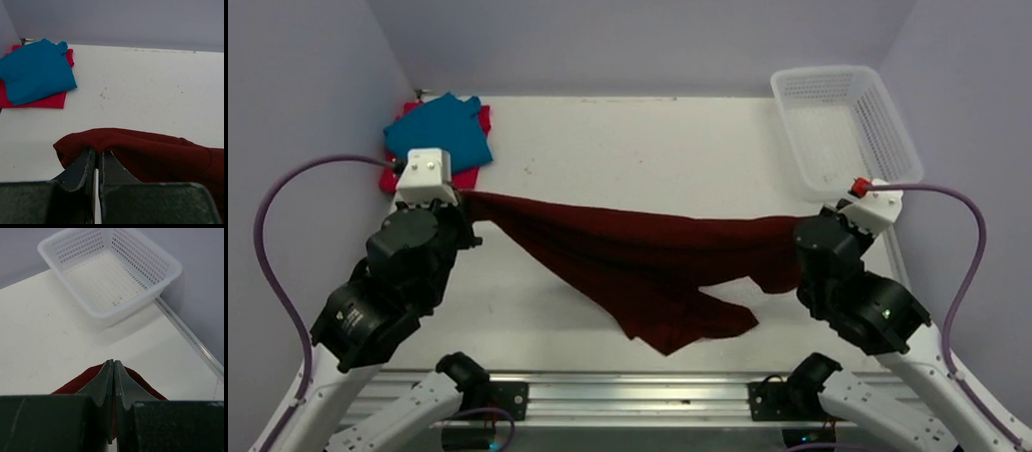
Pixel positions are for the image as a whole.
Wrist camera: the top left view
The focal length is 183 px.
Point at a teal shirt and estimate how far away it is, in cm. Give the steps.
Location: (34, 70)
Endpoints: (3, 80), (67, 61)
Span in pixels = √((67 − 3)² + (80 − 61)²) = 67 px
True span ≈ 19.6 cm
Depth = focal length × true span ÷ span in pixels = 183 × 19.6 ÷ 67 = 53.5 cm
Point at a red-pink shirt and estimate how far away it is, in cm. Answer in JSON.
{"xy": [47, 100], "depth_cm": 54.4}
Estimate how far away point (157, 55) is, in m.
0.69
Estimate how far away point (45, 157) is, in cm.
47.6
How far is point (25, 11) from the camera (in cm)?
61.8
